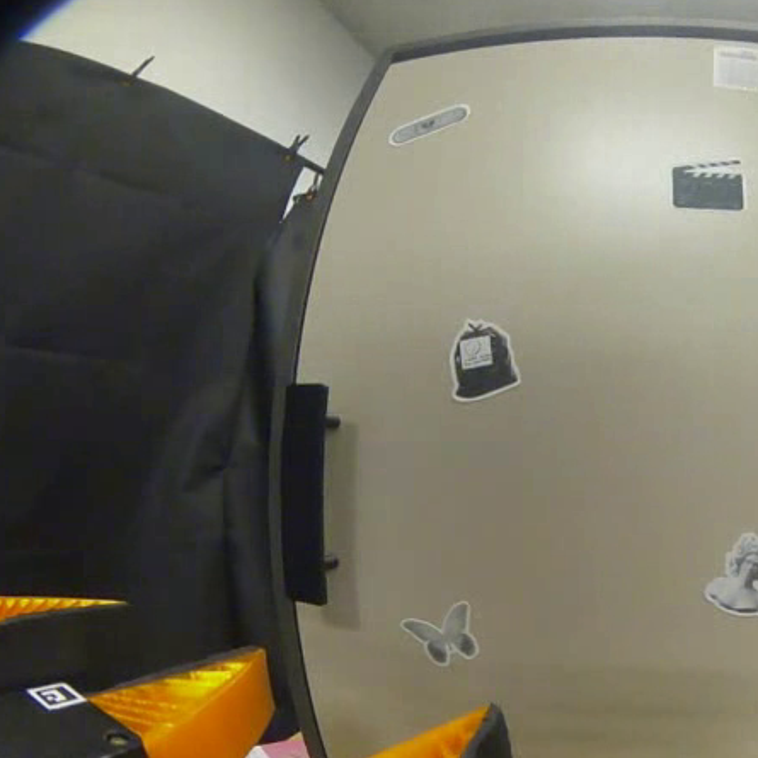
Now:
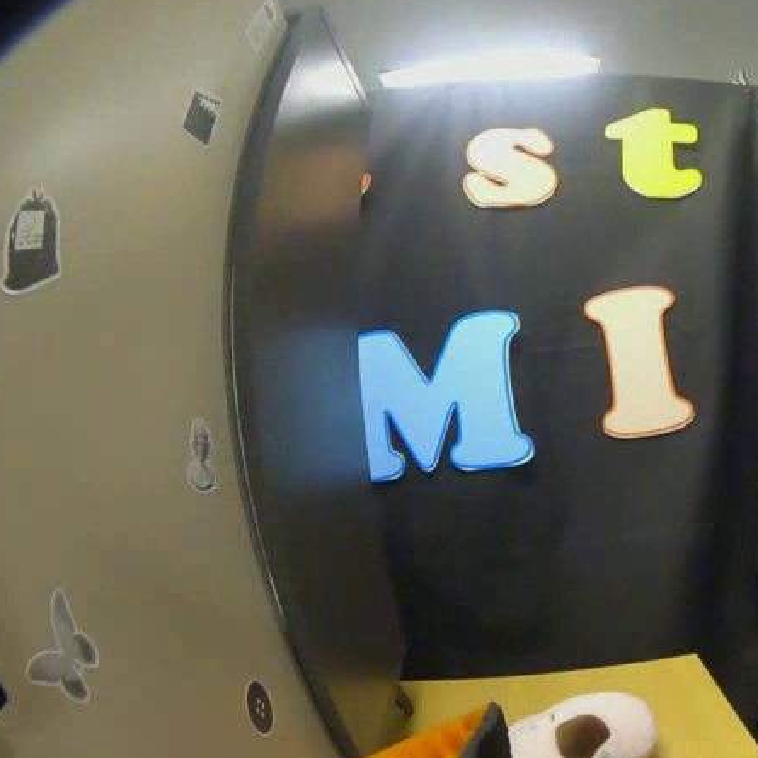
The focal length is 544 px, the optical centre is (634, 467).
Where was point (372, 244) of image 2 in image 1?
hidden
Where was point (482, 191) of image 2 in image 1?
out of view
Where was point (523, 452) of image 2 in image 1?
out of view
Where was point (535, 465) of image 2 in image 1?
out of view
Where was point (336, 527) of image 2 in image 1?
hidden
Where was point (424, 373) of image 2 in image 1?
out of view
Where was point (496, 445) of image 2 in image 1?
out of view
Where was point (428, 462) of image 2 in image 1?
out of view
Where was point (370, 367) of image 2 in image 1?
hidden
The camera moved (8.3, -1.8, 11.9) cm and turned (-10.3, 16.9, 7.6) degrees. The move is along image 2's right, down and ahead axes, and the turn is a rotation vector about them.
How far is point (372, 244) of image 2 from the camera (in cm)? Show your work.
In image 1: hidden, so can't triangulate
Depth by eye ≈ 87.2 cm
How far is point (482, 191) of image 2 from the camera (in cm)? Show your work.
In image 1: out of view, so can't triangulate
Depth by eye ≈ 91.4 cm
